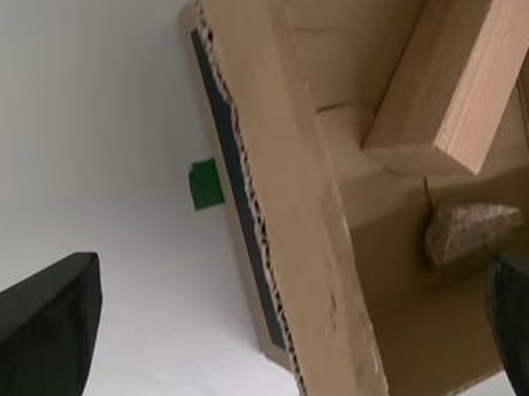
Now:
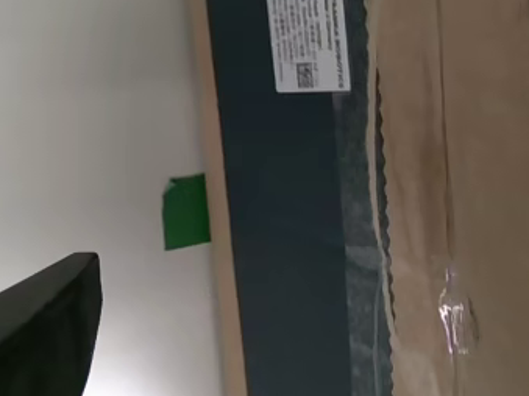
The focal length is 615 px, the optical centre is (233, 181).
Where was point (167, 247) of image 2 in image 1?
[196, 208]
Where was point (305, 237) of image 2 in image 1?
hidden
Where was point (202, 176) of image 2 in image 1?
[213, 161]
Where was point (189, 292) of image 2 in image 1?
[214, 238]
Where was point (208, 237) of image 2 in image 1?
[223, 201]
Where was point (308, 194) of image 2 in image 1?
hidden
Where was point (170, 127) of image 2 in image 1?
[186, 130]
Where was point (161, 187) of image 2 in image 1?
[186, 169]
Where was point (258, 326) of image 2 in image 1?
[256, 251]
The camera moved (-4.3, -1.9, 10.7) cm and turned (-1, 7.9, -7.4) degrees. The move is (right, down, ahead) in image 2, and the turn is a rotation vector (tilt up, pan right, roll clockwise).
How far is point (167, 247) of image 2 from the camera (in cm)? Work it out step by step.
Same point in image 1: (196, 208)
Lens distortion: small
With the camera's turn undone = (196, 208) rotated by (1, -7.9, 7.4) degrees = (107, 187)
Parallax in x = 107 − 167 = -60 px
Pixels from centre = 107 − 233 = -126 px
Depth = (focal length × move right − pixels from centre × move ahead) ÷ parallax = (615 × (-4.3) − (-126) × 10.7) ÷ (-60) = (-2644.5 − (-1348.2)) ÷ (-60) = -1296.3 ÷ (-60) = 21.6 cm
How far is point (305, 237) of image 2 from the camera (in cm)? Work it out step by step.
Same point in image 1: hidden, so can't triangulate
Estimated depth ≈ 17.0 cm
